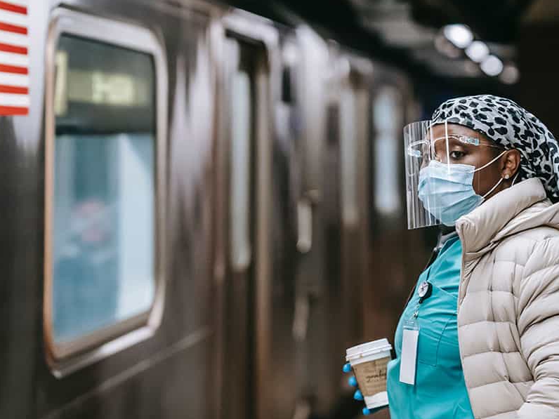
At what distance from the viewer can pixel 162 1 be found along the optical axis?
114 inches

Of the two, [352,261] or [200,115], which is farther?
[352,261]

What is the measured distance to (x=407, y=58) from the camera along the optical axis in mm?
8715

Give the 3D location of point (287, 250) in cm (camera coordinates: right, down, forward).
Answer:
(4, 20, 434)

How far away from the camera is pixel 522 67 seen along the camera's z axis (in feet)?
20.4

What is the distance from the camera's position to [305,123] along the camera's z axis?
15.1ft

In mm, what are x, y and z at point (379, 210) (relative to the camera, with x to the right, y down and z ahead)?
(811, 6, 7246)

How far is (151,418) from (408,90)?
5.74 meters

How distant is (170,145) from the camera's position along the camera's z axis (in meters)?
3.02

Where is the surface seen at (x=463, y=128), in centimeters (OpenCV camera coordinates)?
(36, -16, 174)

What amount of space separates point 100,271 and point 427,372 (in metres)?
1.28

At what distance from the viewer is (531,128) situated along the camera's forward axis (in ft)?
5.71

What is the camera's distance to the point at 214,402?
3.40 metres

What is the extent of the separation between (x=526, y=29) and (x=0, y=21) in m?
4.83

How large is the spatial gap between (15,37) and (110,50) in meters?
0.50

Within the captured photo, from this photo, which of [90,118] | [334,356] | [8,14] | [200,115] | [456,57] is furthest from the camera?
[456,57]

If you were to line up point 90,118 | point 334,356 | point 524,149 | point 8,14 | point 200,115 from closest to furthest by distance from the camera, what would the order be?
point 524,149 → point 8,14 → point 90,118 → point 200,115 → point 334,356

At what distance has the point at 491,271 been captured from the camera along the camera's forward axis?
5.29 ft

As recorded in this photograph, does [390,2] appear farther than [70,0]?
Yes

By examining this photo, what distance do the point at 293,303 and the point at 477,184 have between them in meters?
2.77

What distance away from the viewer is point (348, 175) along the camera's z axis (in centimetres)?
603

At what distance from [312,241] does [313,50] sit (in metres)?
1.02
